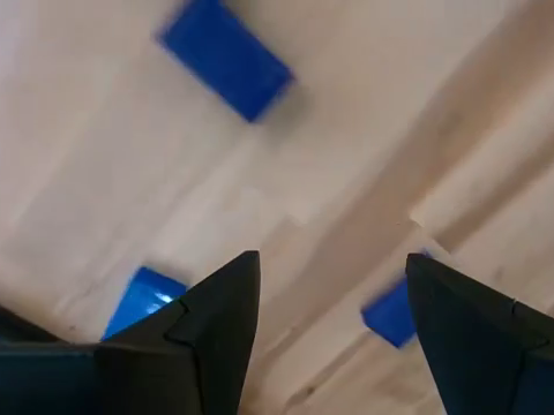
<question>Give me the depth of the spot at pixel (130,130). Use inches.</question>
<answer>8.2</answer>
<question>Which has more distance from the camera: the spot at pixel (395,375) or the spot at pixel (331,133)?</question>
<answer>spot at pixel (395,375)</answer>
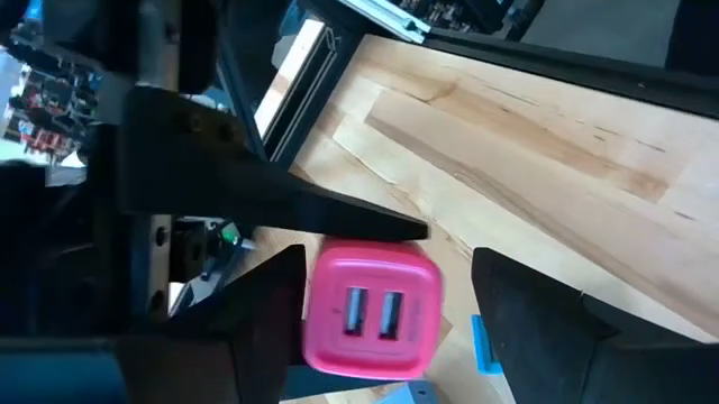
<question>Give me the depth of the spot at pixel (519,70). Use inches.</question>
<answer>10.9</answer>
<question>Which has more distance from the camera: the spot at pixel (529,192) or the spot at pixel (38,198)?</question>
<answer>spot at pixel (529,192)</answer>
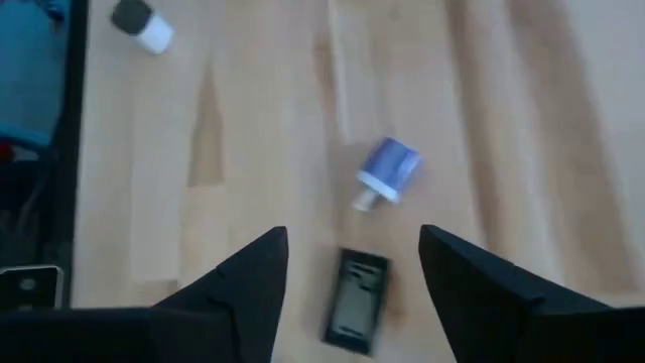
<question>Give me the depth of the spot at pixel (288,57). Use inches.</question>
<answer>10.3</answer>
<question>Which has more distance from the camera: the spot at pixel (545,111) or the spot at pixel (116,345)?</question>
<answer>spot at pixel (545,111)</answer>
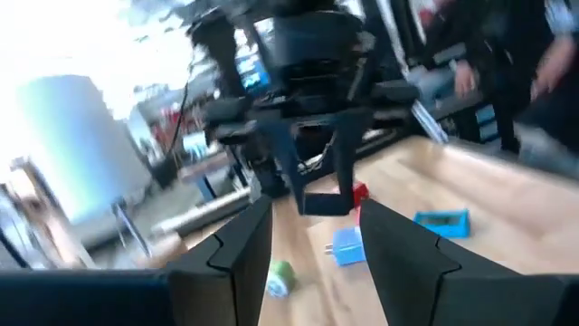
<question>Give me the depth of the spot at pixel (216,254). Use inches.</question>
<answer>2.6</answer>
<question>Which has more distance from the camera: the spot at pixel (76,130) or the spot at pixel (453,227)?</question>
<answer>spot at pixel (76,130)</answer>
